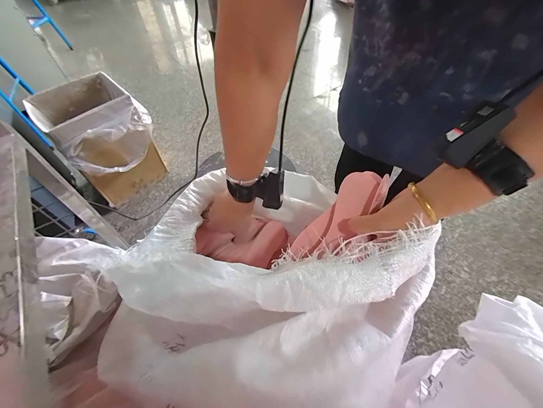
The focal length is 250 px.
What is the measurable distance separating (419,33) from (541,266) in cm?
83.4

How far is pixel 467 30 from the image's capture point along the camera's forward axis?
1.252 ft

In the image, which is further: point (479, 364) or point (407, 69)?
point (407, 69)

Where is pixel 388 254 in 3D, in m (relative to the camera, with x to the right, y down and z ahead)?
(0.137, 0.059, 0.287)

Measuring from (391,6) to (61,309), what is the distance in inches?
29.91

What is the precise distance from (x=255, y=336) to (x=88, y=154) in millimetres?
811

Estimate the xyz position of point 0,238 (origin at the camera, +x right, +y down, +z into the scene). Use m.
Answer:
(-0.283, 0.036, 0.255)

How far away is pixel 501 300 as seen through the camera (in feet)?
1.140

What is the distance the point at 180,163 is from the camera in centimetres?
112.3

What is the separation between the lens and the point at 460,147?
0.253m

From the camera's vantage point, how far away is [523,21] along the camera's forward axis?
0.339 meters

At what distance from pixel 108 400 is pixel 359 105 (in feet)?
2.415

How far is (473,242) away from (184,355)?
2.949 ft

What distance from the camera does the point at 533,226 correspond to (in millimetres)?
825

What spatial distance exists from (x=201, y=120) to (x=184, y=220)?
3.335ft

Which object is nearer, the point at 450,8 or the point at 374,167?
the point at 450,8

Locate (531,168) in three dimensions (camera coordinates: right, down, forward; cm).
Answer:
(26.1, -3.6, 24.6)

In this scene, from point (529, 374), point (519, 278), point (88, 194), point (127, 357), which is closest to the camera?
point (529, 374)

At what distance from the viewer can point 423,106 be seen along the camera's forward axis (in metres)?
0.451

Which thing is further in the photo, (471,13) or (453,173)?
(471,13)

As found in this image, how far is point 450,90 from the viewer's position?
0.421 m

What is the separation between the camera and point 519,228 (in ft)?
2.705

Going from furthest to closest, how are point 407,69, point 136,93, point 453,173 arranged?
point 136,93
point 407,69
point 453,173
